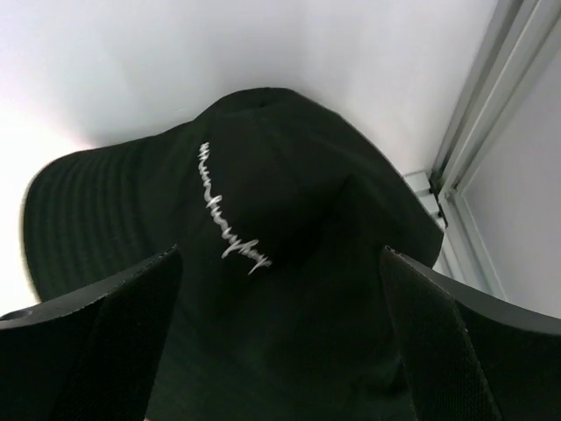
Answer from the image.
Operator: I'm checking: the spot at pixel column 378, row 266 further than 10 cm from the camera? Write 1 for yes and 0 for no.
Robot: 1
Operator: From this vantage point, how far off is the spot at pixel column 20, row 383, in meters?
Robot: 0.061 m.
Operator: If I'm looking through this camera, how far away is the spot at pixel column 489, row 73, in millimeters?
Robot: 236 mm.
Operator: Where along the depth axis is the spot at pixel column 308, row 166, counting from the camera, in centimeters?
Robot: 16.3 cm.
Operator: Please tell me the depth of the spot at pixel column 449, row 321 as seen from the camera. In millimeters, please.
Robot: 87 mm.
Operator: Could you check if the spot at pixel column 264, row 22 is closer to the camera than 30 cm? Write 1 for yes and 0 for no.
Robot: 1
